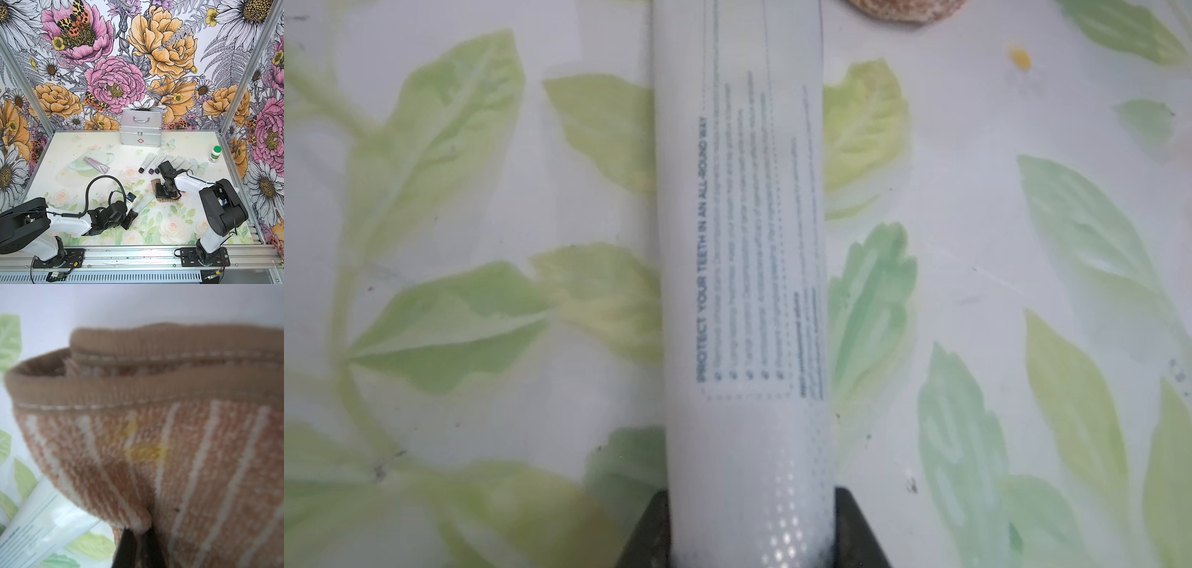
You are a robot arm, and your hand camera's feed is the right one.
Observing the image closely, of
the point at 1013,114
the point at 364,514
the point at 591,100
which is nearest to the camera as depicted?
the point at 364,514

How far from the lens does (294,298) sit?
3.94 inches

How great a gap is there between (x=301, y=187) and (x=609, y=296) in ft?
0.22

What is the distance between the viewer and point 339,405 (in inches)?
3.83

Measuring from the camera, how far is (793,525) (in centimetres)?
8.2

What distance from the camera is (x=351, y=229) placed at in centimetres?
10.4

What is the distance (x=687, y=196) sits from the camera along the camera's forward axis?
4.26 inches

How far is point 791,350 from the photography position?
9.5cm

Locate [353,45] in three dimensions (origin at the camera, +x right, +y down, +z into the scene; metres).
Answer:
(-0.088, -0.052, 0.113)

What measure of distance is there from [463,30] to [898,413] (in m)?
0.13

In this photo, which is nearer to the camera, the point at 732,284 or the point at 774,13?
the point at 732,284

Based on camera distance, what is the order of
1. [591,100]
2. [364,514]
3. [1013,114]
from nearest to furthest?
[364,514] < [591,100] < [1013,114]

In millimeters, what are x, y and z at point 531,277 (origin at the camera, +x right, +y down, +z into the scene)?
(-44, -2, 107)

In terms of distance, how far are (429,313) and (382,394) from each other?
0.02 metres

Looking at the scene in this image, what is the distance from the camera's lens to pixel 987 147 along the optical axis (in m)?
0.13

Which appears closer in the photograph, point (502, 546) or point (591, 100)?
point (502, 546)

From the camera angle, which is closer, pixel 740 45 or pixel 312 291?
pixel 312 291

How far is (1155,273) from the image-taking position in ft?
0.44

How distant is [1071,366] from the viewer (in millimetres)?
122

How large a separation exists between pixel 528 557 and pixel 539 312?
43mm

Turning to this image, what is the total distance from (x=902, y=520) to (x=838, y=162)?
0.08 meters

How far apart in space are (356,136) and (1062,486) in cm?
17.6

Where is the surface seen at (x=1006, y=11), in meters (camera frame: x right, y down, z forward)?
(0.086, -0.082, 0.147)
